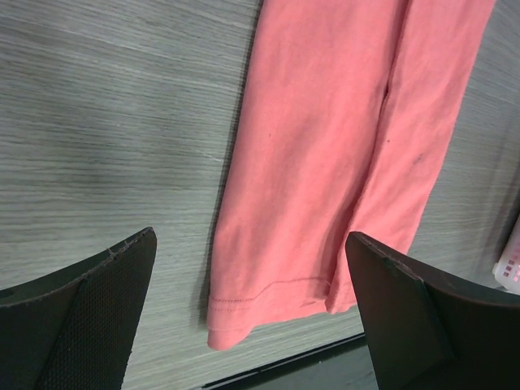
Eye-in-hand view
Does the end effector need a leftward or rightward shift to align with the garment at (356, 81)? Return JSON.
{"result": "right"}
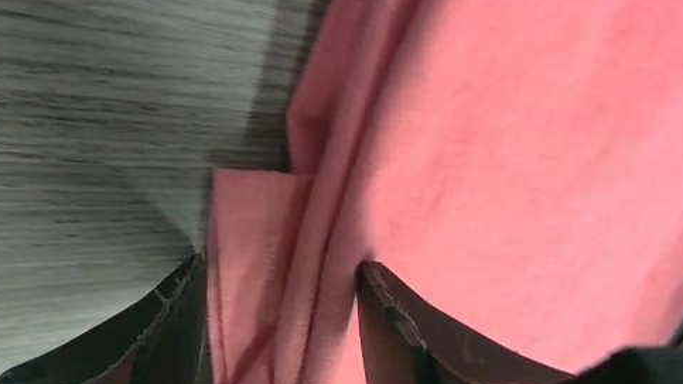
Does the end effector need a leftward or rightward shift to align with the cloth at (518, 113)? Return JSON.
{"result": "right"}
